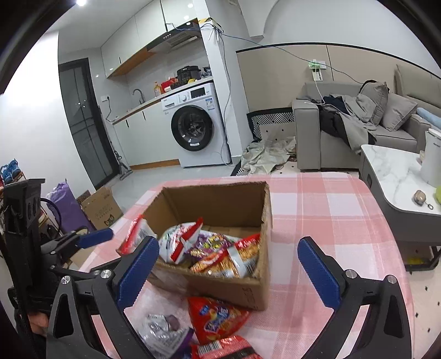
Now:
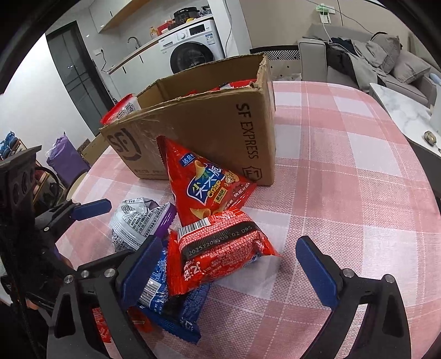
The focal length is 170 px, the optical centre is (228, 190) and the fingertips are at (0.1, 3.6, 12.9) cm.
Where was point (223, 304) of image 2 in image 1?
out of view
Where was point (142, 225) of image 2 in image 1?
[170, 342]
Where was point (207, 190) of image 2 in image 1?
[218, 325]
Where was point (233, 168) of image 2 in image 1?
[236, 305]
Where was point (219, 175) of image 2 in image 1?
[226, 316]
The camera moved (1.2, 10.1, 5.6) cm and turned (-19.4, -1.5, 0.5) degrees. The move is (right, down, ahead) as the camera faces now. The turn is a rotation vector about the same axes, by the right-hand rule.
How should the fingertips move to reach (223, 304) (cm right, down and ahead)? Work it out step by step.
Match in image 1: out of view, so can't triangulate
Estimated depth ≈ 11.8 cm
Right of the camera ≈ -0.4 cm
Down from the camera ≈ 9.4 cm
From the fingertips = (right, down, depth) - fingertips = (-0.4, 9.4, 11.8) - (0.1, 3.6, 12.9) = (-0.5, 5.8, -1.1) cm
Would the fingertips close on that exact spot? no
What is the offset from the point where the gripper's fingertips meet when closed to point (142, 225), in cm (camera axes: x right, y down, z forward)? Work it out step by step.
Match in image 1: (170, 342)
Lens distortion: too large to triangulate
Estimated depth ≈ 13.8 cm
Right of the camera ≈ -7.8 cm
Down from the camera ≈ 3.1 cm
From the fingertips = (right, down, depth) - fingertips = (-7.8, 3.1, 13.8) - (0.1, 3.6, 12.9) = (-7.9, -0.5, 0.9) cm
Would the fingertips close on that exact spot? no
